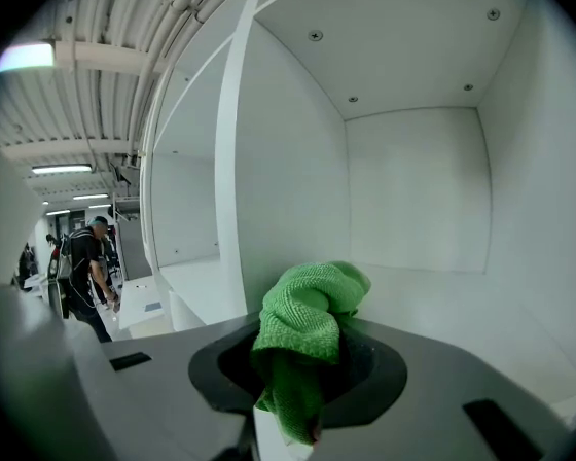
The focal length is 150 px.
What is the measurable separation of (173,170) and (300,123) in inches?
16.26

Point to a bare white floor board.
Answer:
[466,321]

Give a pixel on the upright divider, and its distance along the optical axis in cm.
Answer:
(283, 183), 12.9 cm

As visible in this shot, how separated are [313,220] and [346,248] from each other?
0.123m

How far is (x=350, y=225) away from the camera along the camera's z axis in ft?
0.900

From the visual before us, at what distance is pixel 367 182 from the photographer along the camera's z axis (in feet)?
0.812

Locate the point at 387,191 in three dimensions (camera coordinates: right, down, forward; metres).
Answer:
(0.166, -0.067, 0.230)

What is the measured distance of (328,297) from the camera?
0.298 ft

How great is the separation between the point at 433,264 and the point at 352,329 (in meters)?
0.238

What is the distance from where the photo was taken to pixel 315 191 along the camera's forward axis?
0.171 m

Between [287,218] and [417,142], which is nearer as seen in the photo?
[287,218]

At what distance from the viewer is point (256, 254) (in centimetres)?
10.8

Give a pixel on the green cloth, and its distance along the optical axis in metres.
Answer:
(309,317), 0.077 metres

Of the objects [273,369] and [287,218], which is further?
[287,218]

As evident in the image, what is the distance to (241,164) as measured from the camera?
96 mm

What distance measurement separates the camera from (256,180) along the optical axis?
10.7 cm

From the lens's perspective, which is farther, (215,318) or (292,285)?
(215,318)

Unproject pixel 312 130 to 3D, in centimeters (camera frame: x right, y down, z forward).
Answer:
(2.6, -11.7, 16.4)

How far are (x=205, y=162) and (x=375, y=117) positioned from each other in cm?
47.3

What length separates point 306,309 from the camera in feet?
0.261
